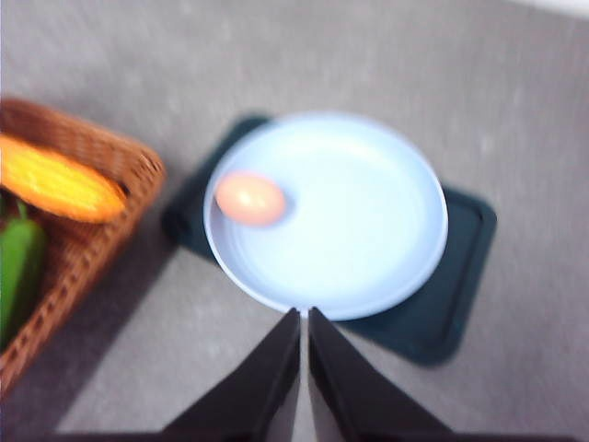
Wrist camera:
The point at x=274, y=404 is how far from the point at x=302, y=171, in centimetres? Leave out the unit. 32.7
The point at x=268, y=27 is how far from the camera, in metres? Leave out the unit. 0.533
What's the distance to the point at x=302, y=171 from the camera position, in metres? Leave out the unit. 0.392
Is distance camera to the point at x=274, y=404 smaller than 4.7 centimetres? no
